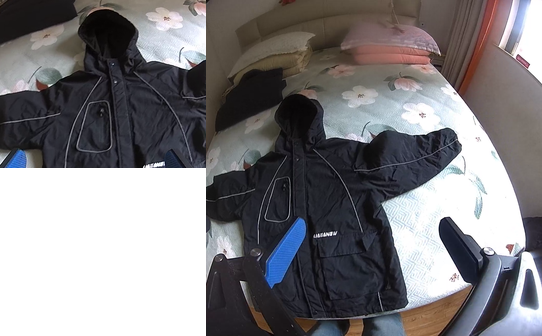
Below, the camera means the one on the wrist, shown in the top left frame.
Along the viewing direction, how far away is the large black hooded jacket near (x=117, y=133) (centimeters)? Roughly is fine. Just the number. 48
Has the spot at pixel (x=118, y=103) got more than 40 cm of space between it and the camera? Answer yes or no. Yes
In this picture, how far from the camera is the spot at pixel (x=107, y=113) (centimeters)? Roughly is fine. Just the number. 52
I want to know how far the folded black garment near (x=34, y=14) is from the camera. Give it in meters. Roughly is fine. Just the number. 0.83
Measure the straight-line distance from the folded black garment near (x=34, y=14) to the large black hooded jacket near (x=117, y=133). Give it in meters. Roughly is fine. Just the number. 0.75
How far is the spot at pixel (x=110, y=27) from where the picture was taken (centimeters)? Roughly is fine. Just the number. 67
